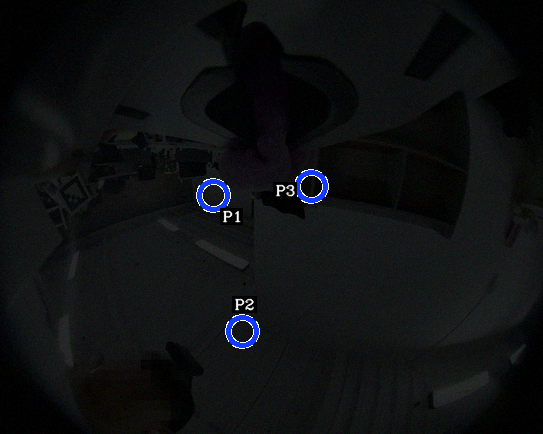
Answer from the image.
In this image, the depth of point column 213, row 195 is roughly 15.9ft.
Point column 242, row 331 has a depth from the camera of 4.0ft.
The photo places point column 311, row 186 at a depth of 1.5ft.
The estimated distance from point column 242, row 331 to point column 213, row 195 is 15.4ft.
